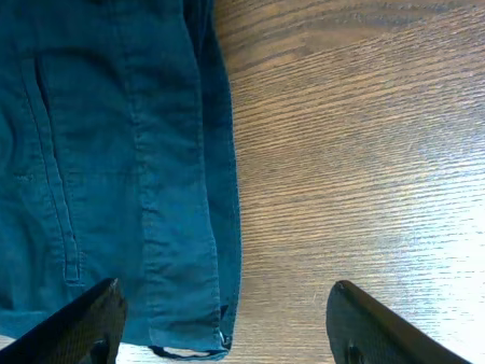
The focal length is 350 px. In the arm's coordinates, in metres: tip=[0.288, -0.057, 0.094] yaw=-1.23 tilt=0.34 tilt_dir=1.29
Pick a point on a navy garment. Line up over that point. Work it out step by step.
Navy garment: at (59, 155)
Spot straight below the gripper: (279, 190)
Offset right in the picture ~ -0.136 m
Offset up in the picture ~ 0.013 m
Picture right, in the arm's axes = (cos(yaw), sin(yaw)) = (cos(-1.23), sin(-1.23)) = (0.334, -0.942)
Picture up, in the arm's axes = (-sin(yaw), cos(yaw)) = (0.942, 0.334)
Move = offset right * picture right + offset up * picture up = -0.136 * (0.334, -0.942) + 0.013 * (0.942, 0.334) = (-0.033, 0.132) m
Target = tip + move = (0.288, -0.057) + (-0.033, 0.132) = (0.255, 0.075) m
Distance to move = sqrt((-0.033)**2 + 0.132**2) = 0.136 m
Lined up to begin with (within 0.02 m)? 0.136 >= 0.02, so no
